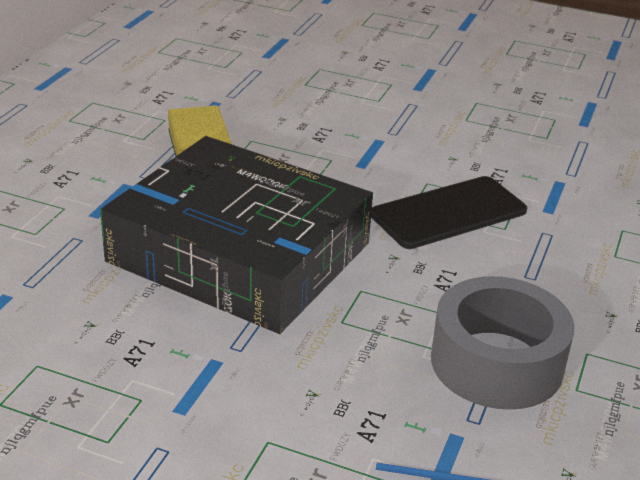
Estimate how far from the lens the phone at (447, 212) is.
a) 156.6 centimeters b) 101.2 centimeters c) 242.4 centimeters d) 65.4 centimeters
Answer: b) 101.2 centimeters
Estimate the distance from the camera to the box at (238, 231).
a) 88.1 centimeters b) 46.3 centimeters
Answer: a) 88.1 centimeters
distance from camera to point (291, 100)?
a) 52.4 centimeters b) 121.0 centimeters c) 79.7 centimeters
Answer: b) 121.0 centimeters
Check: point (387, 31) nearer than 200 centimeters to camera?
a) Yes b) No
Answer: a) Yes
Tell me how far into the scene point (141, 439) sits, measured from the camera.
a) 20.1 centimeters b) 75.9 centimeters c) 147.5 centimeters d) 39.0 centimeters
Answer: b) 75.9 centimeters
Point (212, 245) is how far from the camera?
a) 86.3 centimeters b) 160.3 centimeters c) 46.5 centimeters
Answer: a) 86.3 centimeters
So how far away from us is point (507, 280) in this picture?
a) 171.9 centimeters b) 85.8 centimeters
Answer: b) 85.8 centimeters
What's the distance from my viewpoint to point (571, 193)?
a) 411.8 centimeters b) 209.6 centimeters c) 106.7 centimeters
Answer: c) 106.7 centimeters
